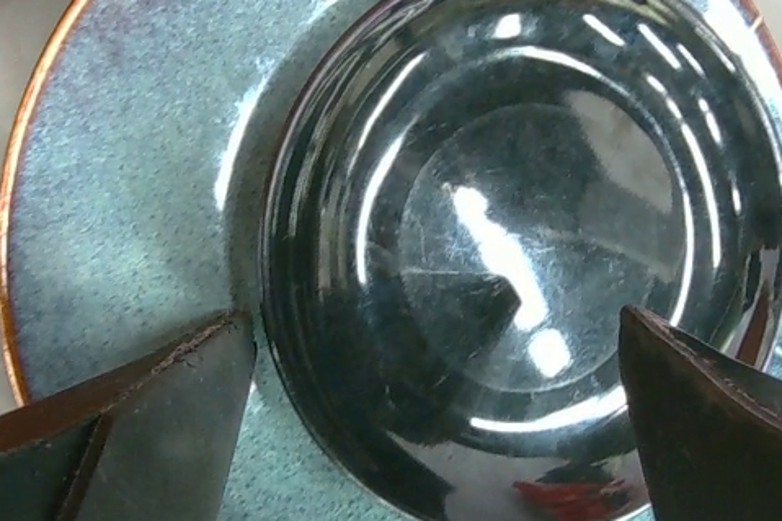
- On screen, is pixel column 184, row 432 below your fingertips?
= Yes.
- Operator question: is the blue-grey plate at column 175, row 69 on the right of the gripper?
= No.
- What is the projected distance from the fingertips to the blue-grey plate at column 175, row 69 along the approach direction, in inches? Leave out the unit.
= 1.4
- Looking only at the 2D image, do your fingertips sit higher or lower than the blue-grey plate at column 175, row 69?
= Lower.
